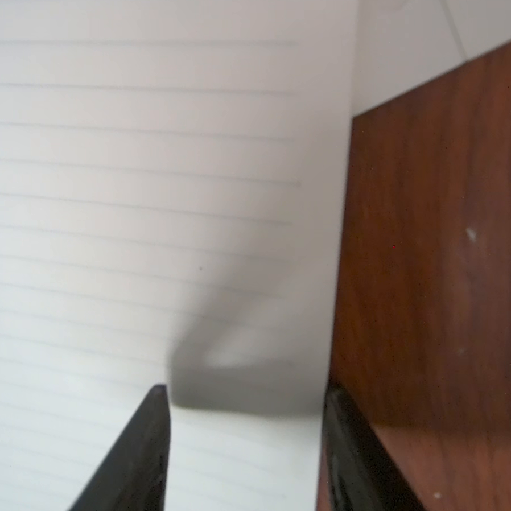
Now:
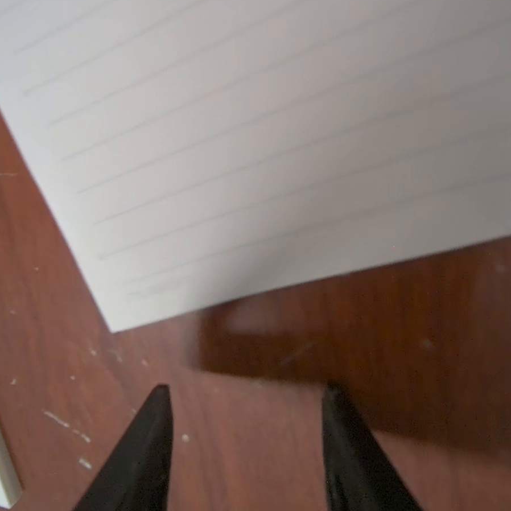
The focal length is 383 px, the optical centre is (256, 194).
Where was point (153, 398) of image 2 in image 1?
on the gripper
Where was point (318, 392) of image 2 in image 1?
moved
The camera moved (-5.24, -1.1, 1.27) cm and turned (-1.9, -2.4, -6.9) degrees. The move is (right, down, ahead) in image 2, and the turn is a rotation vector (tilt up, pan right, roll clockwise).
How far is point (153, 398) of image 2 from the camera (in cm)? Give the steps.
In image 1: it moves with the camera, so can't triangulate
Depth by eye ≈ 8.7 cm
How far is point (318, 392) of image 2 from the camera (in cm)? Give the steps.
In image 1: it moved, so can't triangulate
Depth by eye ≈ 9.3 cm
